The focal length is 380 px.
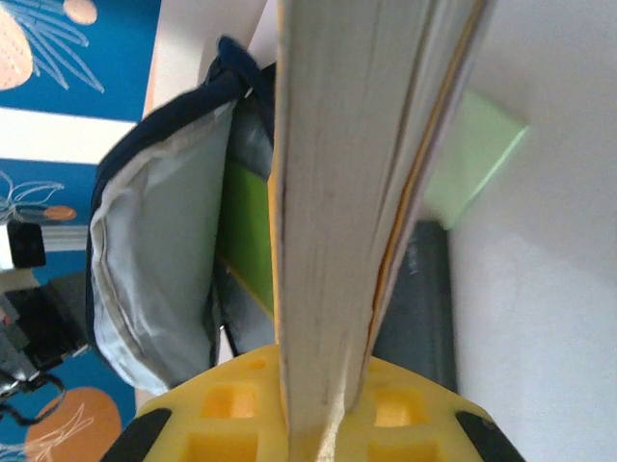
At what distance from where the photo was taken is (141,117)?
637 mm

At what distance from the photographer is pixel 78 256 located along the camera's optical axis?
0.89m

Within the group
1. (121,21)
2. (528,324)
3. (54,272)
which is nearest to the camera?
(528,324)

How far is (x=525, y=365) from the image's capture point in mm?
208

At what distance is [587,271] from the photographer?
181mm

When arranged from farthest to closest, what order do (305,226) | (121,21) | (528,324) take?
(121,21) > (528,324) > (305,226)

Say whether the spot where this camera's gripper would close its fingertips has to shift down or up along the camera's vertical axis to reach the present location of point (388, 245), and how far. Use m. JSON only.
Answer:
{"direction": "up", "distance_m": 0.031}

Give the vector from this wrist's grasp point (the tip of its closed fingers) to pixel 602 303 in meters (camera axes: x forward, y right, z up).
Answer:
(0.082, 0.137, 0.000)

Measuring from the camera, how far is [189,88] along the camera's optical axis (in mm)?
607

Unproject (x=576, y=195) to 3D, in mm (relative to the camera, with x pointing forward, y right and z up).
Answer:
(185, 134, 17)

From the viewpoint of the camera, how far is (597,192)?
0.585 feet

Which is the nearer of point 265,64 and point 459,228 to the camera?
point 459,228

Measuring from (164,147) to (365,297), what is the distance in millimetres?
279

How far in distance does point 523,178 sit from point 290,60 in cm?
20.2

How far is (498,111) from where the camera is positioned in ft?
0.73

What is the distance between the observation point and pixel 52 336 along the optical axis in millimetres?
308

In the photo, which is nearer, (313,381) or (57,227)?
(313,381)

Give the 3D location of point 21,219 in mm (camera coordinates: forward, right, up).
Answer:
(806, -613, 24)

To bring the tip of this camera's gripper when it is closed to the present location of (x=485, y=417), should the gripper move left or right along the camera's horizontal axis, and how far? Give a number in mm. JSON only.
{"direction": "right", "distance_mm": 28}

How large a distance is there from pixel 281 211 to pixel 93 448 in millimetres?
903

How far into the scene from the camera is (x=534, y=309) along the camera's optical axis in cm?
20.4

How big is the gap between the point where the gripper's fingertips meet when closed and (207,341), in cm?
33.4

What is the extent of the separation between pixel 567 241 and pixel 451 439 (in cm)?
17.3

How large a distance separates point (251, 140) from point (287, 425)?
1.106ft

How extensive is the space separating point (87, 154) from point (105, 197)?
19.52 inches

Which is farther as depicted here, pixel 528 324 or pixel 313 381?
pixel 528 324

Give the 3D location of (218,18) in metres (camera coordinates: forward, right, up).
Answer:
(0.513, -0.121, 0.290)
